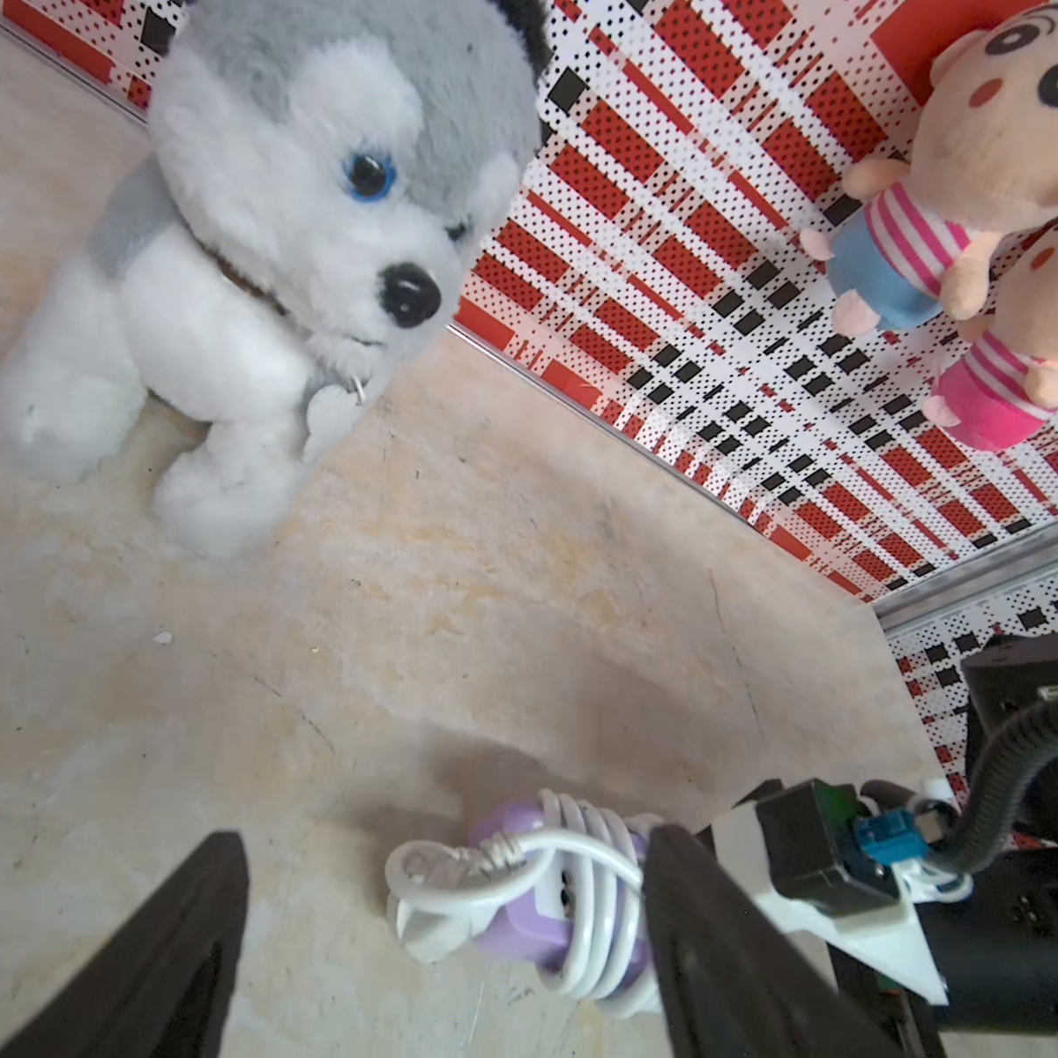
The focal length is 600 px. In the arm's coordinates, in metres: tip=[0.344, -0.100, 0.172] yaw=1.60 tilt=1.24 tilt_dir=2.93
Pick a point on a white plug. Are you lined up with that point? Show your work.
White plug: pixel (432, 878)
Where the gripper would land if lowered vertically: (168, 959)
Error right in the image ≈ 0.080 m
Error up in the image ≈ 0.024 m
Image right, in the arm's axes = (cos(yaw), sin(yaw)) = (cos(1.60), sin(1.60)) = (-0.029, 1.000)
Image up, in the arm's axes = (-sin(yaw), cos(yaw)) = (-1.000, -0.029)
Move = error right × image right + error up × image up = 0.080 × (-0.029, 1.000) + 0.024 × (-1.000, -0.029) = (-0.026, 0.079) m
New position = tip + move = (0.344, -0.100) + (-0.026, 0.079) = (0.318, -0.021) m
Distance to move = √((-0.026)² + 0.079²) = 0.083 m
Lined up (within 0.02 m)? 0.083 ≥ 0.02, so no
